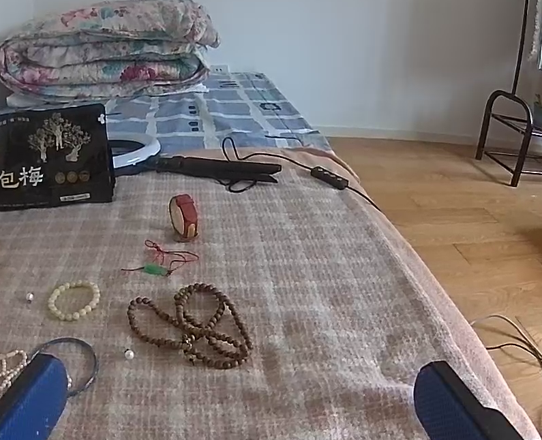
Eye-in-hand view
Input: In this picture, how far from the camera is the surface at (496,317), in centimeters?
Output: Roughly 92.5 cm.
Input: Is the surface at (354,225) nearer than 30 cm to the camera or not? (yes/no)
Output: no
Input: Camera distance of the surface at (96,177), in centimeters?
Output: About 58.8 cm from the camera.
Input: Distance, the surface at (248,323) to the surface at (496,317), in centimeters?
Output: Best guess: 80.2 cm.
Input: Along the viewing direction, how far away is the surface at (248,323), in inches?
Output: That's 15.9 in.
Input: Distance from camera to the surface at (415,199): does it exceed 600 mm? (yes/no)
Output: yes
